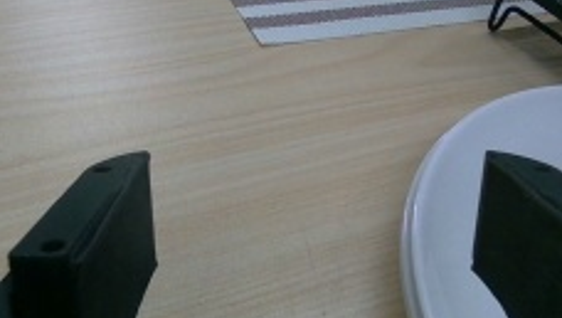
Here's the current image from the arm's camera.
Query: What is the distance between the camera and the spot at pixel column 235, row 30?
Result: about 0.256 meters
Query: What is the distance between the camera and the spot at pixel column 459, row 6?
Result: about 0.301 meters
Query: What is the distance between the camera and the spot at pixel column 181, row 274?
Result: about 0.157 meters
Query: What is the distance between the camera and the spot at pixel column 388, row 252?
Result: about 0.171 meters
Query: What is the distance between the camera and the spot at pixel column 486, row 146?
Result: about 0.185 meters
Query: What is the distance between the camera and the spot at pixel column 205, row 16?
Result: about 0.263 meters
